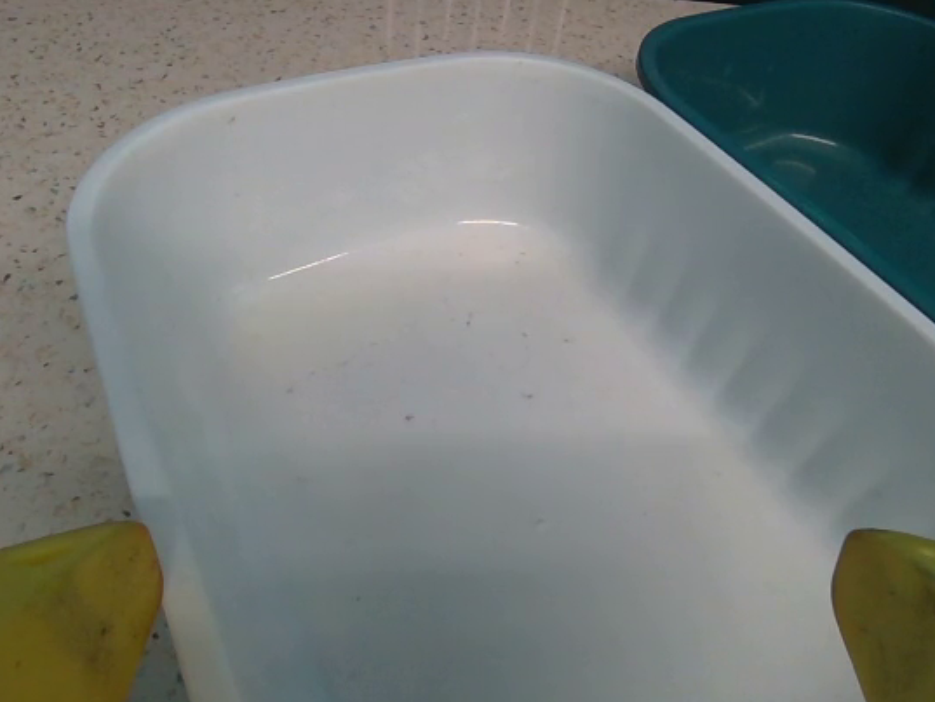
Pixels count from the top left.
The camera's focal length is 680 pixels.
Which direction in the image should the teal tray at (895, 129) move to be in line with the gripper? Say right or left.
left
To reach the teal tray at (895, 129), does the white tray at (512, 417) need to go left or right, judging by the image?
right
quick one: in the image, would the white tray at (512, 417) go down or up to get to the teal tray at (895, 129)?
up
